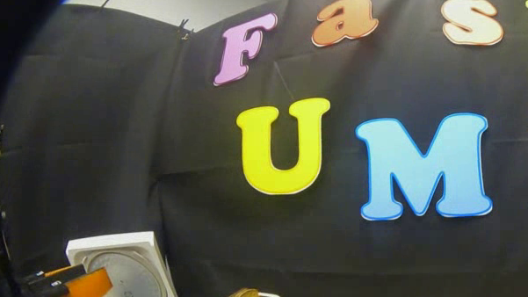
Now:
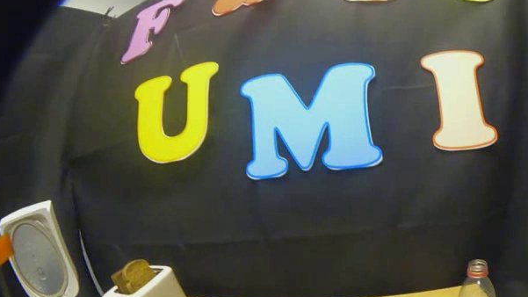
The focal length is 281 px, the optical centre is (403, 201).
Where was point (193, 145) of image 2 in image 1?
[306, 181]
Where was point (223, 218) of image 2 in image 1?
[334, 252]
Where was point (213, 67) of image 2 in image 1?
[325, 104]
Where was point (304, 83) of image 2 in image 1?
[420, 130]
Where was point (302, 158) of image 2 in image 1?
[417, 204]
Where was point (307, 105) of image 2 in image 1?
[423, 154]
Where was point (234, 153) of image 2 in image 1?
[348, 192]
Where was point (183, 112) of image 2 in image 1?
[293, 146]
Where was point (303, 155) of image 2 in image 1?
[418, 202]
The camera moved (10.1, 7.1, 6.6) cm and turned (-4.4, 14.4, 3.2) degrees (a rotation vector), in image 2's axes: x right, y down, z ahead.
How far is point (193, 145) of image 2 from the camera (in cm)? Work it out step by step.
In image 1: (306, 181)
Lens distortion: too large to triangulate
Estimated depth ≈ 57.6 cm
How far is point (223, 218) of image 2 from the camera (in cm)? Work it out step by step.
In image 1: (334, 252)
Lens distortion: too large to triangulate
Estimated depth ≈ 61.9 cm
